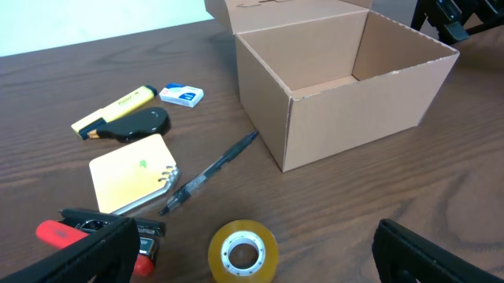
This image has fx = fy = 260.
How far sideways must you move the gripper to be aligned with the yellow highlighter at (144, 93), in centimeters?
Estimate: 15.5 centimeters left.
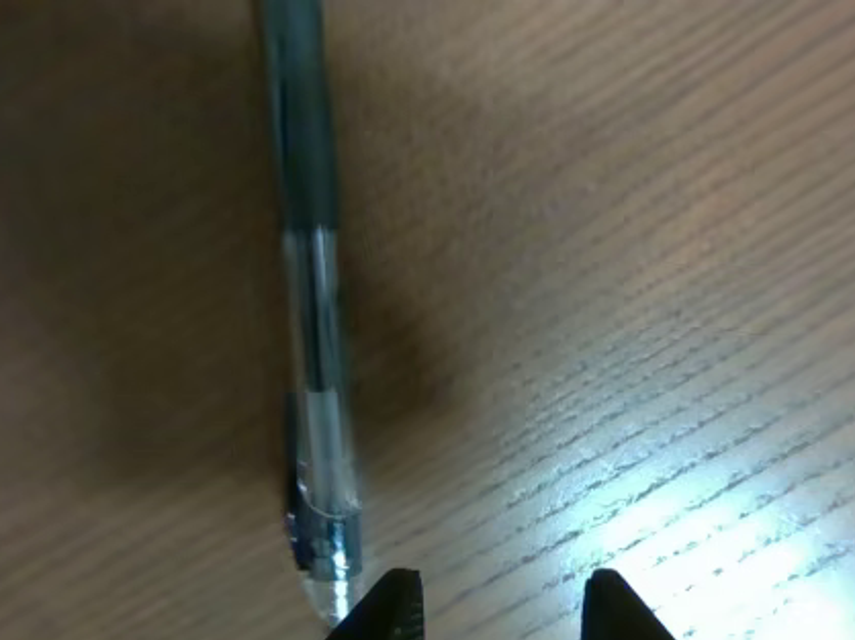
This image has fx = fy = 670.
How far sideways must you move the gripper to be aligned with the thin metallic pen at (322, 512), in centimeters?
Estimate: 3.6 centimeters left.
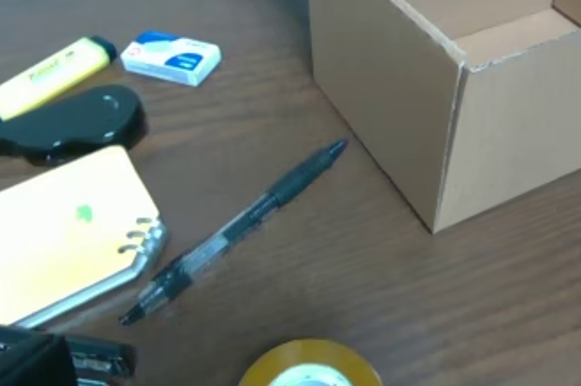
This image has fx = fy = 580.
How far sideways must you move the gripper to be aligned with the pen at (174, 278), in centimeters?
Estimate: 7.0 centimeters left.
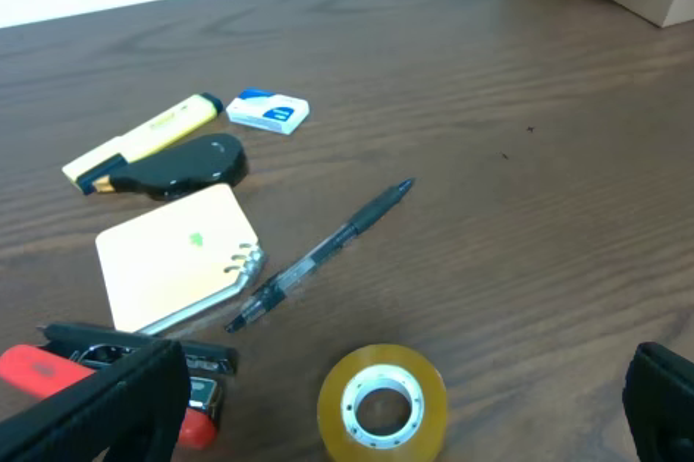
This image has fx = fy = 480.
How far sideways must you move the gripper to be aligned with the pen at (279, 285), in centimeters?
Estimate: 6.7 centimeters left.
